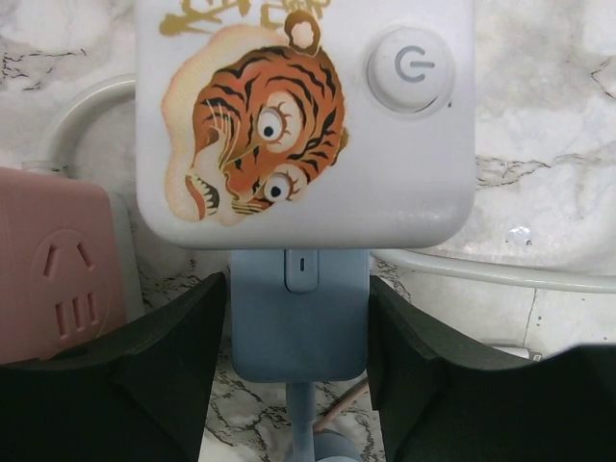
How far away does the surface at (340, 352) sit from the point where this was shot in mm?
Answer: 118
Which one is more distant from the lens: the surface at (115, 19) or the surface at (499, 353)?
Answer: surface at (115, 19)
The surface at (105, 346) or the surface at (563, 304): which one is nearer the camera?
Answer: surface at (105, 346)
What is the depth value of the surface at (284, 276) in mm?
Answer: 117
